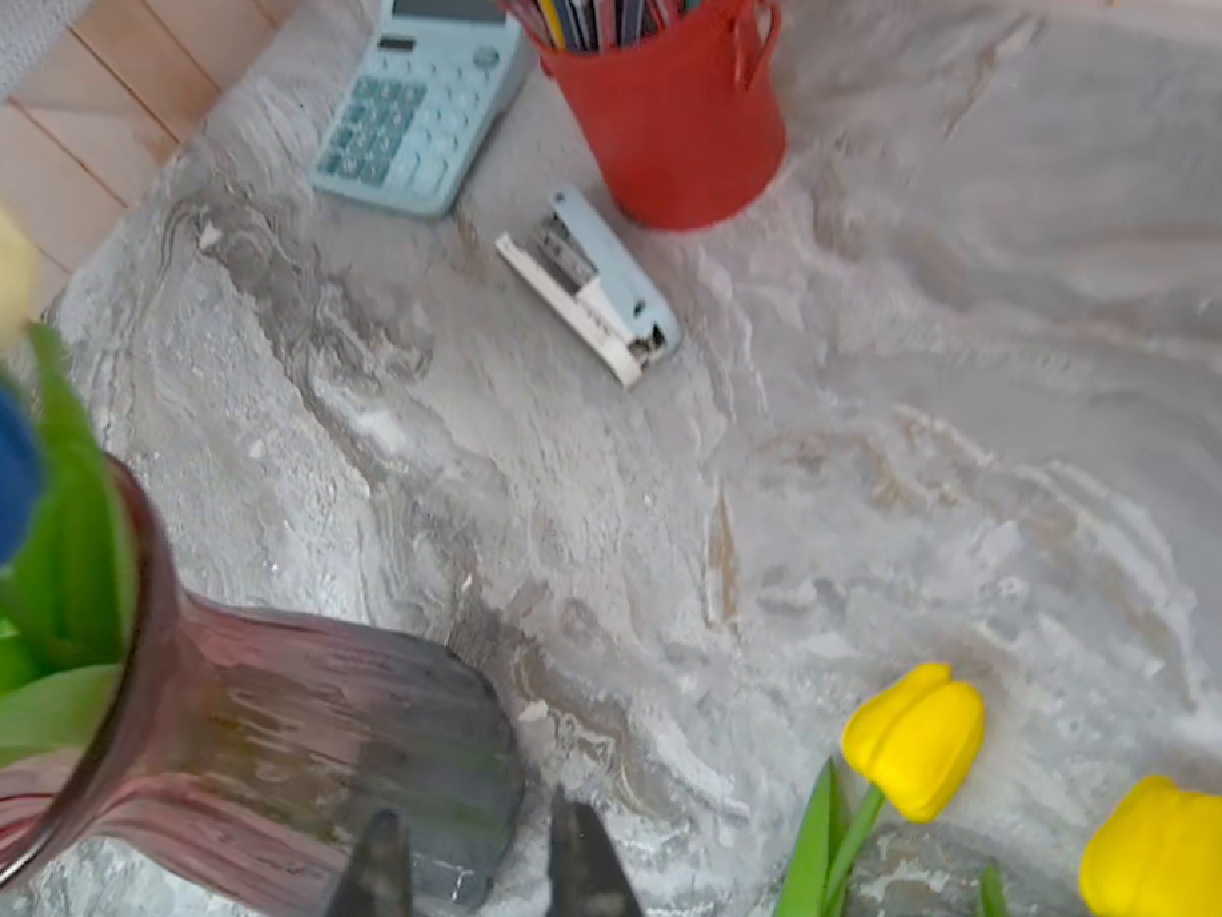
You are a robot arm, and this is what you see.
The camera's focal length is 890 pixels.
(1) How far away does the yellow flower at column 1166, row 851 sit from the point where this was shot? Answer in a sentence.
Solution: The estimated depth of the yellow flower at column 1166, row 851 from the camera is 24.2 centimeters.
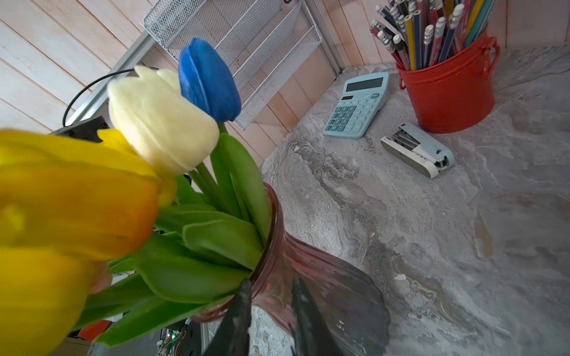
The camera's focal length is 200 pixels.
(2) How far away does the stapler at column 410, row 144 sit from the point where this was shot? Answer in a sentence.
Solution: The estimated depth of the stapler at column 410, row 144 from the camera is 31.5 centimeters.
